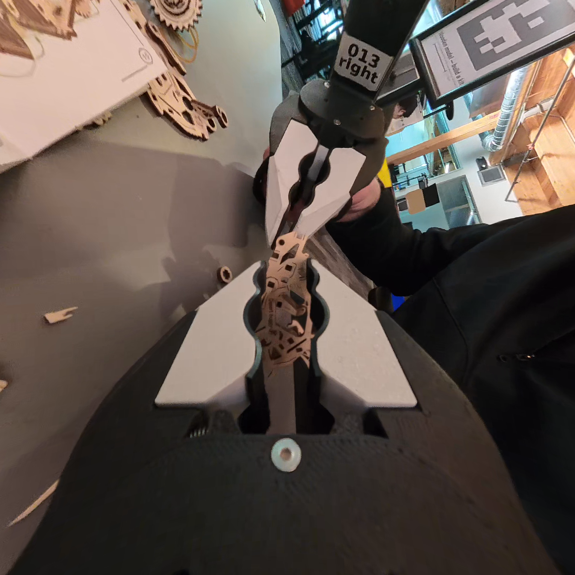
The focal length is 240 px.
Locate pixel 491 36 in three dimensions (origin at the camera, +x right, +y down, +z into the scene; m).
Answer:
(0.419, -0.515, 0.495)

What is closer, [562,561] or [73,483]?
[73,483]

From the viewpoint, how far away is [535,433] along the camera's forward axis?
19.8 cm

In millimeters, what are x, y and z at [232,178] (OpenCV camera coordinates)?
(-49, -96, 213)

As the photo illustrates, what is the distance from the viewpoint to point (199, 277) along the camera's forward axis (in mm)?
157

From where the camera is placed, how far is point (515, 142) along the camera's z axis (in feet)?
14.51

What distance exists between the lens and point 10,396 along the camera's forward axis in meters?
0.08

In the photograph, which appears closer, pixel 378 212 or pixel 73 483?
pixel 73 483

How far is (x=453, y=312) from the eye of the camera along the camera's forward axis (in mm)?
277

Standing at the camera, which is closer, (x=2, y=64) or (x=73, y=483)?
(x=73, y=483)

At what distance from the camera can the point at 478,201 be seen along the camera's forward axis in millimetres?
4900

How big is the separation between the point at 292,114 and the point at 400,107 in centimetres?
304.6

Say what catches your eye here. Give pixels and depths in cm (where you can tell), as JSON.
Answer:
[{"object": "laser-cut wooden model assembly", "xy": [286, 311], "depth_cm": 14.8}, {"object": "small wooden ring", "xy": [224, 274]}, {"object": "gear", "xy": [177, 12], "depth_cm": 16.3}]

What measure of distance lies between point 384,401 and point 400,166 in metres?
6.00

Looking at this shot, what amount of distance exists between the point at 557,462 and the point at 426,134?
19.985 ft

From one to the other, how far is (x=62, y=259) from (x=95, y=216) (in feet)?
0.08

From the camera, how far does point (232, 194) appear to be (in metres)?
0.21

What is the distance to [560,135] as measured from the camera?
3.75 metres
